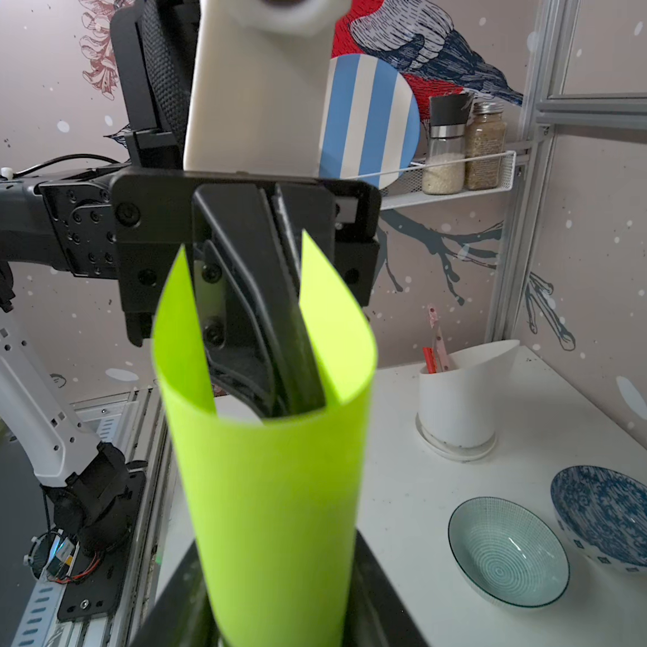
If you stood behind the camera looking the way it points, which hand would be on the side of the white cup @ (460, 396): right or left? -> right
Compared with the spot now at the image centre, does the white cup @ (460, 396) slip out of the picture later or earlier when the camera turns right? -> later
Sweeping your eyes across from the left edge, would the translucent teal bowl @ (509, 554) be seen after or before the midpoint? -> after
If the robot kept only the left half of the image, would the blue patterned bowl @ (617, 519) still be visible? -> no
